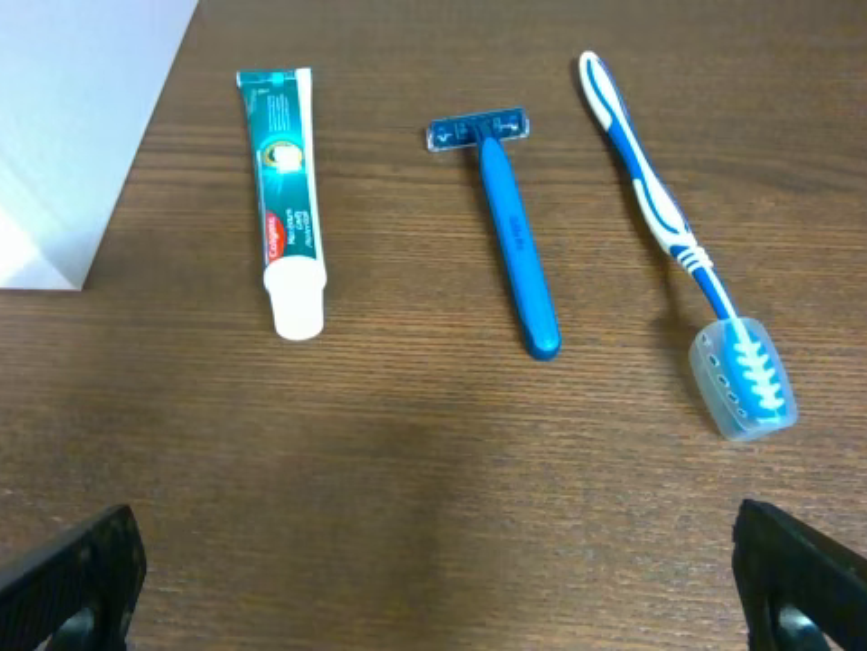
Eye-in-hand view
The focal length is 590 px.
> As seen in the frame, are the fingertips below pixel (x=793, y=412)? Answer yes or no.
yes
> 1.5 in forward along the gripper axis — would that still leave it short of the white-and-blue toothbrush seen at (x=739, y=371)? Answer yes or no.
yes
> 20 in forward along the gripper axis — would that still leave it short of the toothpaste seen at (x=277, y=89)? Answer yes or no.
no
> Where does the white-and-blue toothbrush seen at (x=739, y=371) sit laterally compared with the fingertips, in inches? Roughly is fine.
right by 4
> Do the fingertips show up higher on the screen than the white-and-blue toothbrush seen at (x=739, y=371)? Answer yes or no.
no
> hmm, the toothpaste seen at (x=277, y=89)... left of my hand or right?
left
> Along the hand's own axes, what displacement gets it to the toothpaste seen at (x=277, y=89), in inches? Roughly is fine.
left by 3, up by 2, forward by 8
